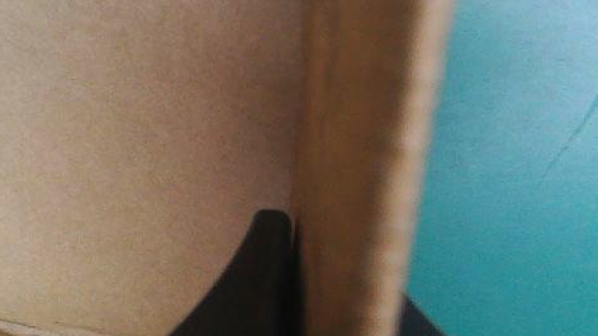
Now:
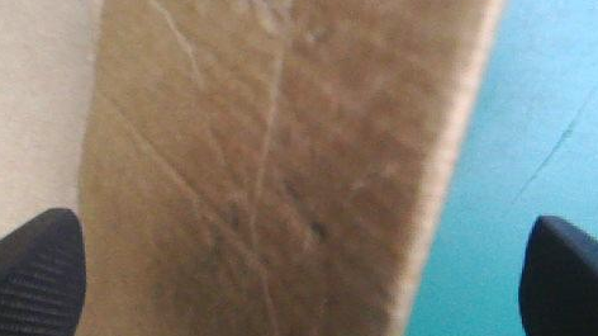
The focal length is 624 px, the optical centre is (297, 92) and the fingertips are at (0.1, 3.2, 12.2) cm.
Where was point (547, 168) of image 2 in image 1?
[582, 135]
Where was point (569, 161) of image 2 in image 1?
out of view
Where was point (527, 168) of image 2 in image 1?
[558, 137]
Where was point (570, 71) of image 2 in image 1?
out of view
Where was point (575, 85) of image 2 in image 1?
out of view
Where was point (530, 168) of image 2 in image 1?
[561, 137]
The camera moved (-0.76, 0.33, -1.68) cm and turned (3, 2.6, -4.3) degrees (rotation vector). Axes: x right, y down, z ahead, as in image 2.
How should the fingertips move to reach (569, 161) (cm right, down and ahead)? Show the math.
Same point in image 1: out of view, so can't triangulate
Depth ≈ 17.9 cm
Right of the camera = (x − centre x) × depth / focal length = (569 − 297) × 17.9 / 624 = 7.8 cm
Down from the camera = (y − centre y) × depth / focal length = (161 − 92) × 17.9 / 624 = 2.0 cm
From the fingertips = (right, down, depth) − fingertips = (7.8, 2.0, 17.9) − (0.1, 3.2, 12.2) = (7.7, -1.2, 5.7) cm
Between the fingers? no
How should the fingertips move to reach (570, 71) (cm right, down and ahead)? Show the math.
Same point in image 1: out of view, so can't triangulate
Depth ≈ 17.0 cm
Right of the camera = (x − centre x) × depth / focal length = (570 − 297) × 17.0 / 624 = 7.4 cm
Down from the camera = (y − centre y) × depth / focal length = (71 − 92) × 17.0 / 624 = -0.6 cm
From the fingertips = (right, down, depth) − fingertips = (7.4, -0.6, 17.0) − (0.1, 3.2, 12.2) = (7.3, -3.8, 4.8) cm
Between the fingers? no
